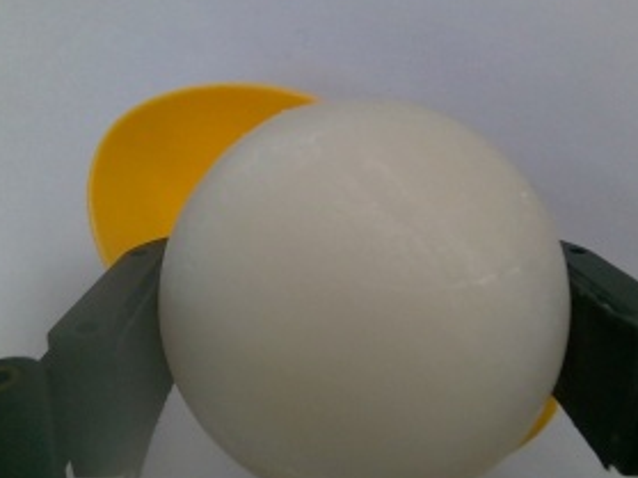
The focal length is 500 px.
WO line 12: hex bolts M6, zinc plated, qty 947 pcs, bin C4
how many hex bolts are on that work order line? 947 pcs
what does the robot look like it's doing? It seems to be gripping a round white object over a yellow-orange item.
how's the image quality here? A bit soft and grainy
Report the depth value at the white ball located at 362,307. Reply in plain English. Measured from the camera, the white ball located at 362,307 is 6.5 centimetres away.
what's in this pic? A white, rounded object sits between two dark gripper fingers, with a yellow-orange item partly hidden behind it on a pale surface.
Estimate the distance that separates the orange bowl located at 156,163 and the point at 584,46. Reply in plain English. The distance of the orange bowl located at 156,163 from the point at 584,46 is about 16.3 centimetres.
